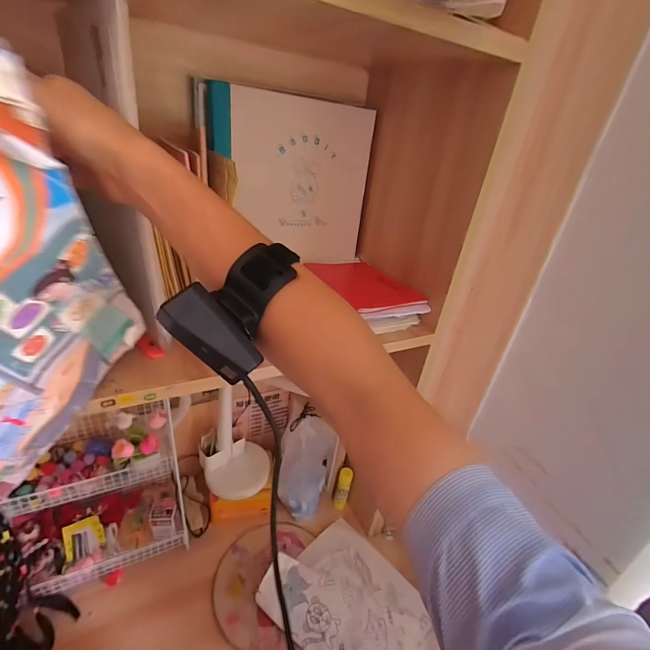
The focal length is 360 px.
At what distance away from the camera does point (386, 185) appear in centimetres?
58.6

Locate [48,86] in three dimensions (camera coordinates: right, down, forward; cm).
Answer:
(-17.7, -15.3, 23.0)

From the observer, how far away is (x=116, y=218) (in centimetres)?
36.3

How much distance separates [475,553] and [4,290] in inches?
11.27

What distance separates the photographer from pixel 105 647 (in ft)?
1.97

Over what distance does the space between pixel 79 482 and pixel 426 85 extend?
82.5cm

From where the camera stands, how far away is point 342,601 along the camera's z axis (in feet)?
2.19

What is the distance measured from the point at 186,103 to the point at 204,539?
0.80 meters

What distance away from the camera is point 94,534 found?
2.239ft

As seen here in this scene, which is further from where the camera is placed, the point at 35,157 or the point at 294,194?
the point at 294,194

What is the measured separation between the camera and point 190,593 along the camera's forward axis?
2.197 feet

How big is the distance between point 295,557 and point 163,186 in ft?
2.52

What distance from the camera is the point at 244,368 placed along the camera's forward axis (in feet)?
0.78

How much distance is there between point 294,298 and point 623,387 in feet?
1.32

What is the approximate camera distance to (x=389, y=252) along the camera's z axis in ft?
1.97

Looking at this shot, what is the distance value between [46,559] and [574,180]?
1.08 meters

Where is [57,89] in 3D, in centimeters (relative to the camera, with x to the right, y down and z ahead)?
(-17.3, -15.2, 23.2)

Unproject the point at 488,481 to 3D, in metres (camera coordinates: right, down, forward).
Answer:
(0.094, 0.090, 0.207)

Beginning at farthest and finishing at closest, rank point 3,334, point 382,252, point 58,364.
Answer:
point 382,252
point 58,364
point 3,334

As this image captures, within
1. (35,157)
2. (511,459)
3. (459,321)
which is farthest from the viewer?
(511,459)

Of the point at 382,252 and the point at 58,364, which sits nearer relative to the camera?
the point at 58,364

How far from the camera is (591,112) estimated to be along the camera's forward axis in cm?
47.6

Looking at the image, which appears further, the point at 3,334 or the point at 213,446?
the point at 213,446
